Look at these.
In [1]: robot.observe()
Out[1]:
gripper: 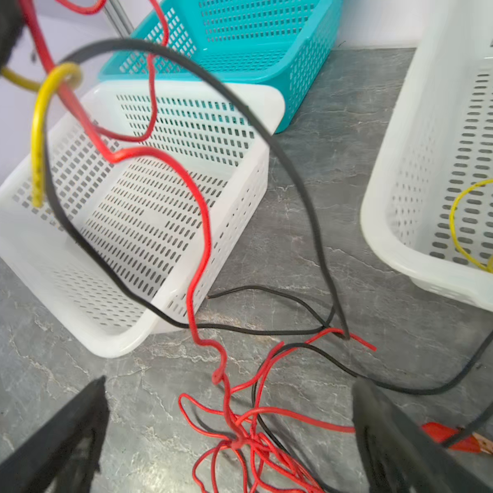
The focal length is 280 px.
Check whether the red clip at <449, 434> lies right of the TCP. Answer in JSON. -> {"value": true}
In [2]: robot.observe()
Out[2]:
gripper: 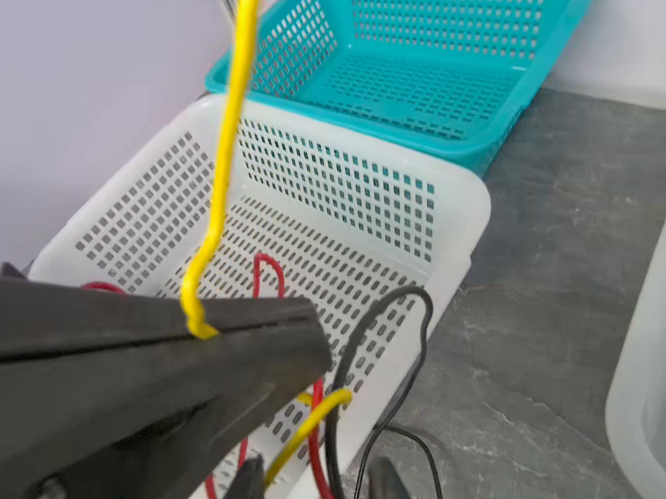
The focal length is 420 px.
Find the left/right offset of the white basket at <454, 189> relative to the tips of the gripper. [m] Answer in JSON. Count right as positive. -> {"right_m": 0.104}
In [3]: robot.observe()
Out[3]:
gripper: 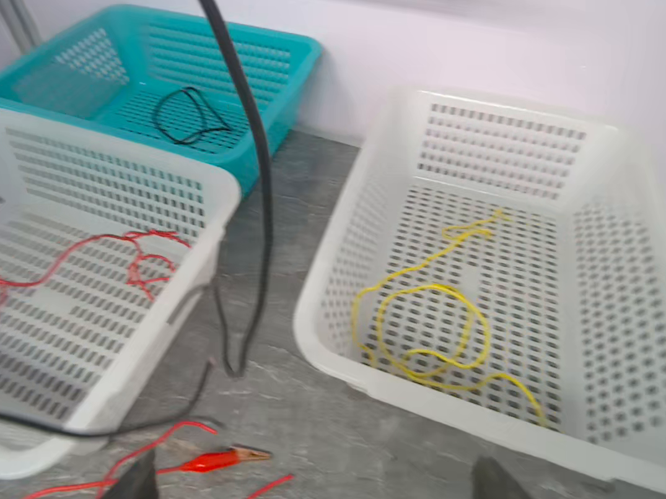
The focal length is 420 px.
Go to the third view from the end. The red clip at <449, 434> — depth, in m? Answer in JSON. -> {"value_m": 0.185}
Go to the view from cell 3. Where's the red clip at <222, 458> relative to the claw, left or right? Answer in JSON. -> {"value": "left"}
